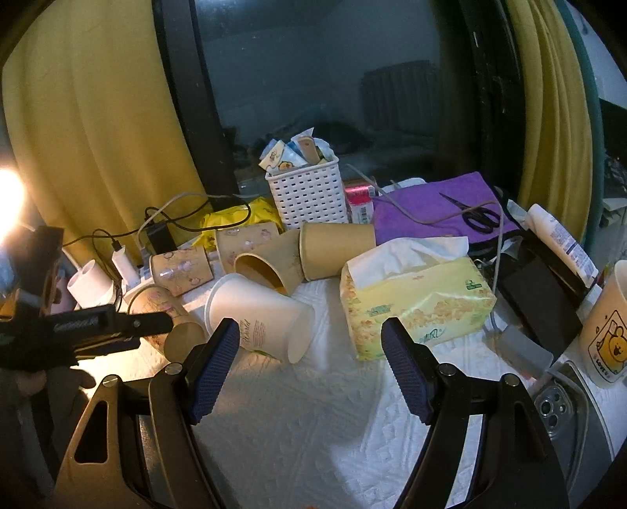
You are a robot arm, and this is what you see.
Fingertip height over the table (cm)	8.6
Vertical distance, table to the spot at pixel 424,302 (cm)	5.2
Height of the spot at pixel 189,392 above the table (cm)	12.4
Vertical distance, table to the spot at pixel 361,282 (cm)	5.9
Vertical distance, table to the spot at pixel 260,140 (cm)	14.8
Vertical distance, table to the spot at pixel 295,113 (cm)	18.4
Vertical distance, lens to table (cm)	18.8
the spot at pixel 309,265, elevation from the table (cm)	3.8
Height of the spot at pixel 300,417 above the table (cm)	0.0
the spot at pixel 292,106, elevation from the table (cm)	20.2
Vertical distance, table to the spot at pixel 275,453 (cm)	0.0
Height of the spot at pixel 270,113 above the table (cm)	19.8
